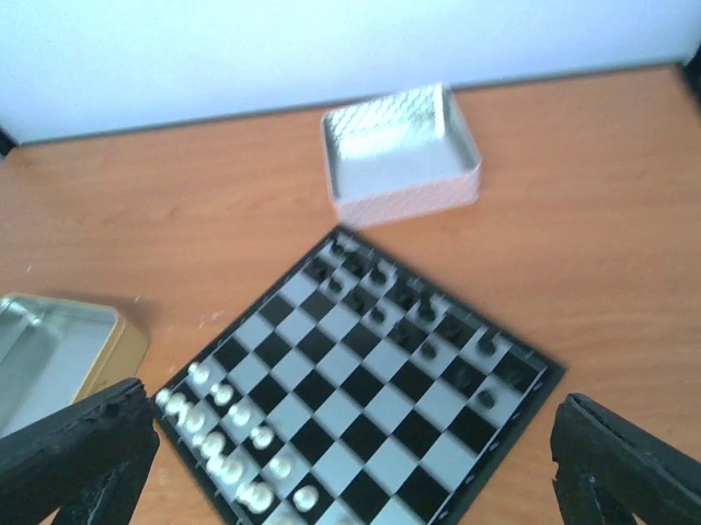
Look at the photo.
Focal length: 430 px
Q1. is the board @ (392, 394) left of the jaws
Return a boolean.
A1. false

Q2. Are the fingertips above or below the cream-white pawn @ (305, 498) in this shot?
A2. above

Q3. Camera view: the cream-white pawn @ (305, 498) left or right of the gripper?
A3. left

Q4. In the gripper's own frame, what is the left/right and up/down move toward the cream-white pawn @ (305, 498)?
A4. 3.9 cm left, 25.2 cm down

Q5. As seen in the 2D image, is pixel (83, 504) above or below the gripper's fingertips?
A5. below

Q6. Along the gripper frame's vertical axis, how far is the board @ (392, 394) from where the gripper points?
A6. 20.6 cm down

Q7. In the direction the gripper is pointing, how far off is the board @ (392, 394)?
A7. 21.0 cm

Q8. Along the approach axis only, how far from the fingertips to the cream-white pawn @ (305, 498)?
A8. 14.2 cm

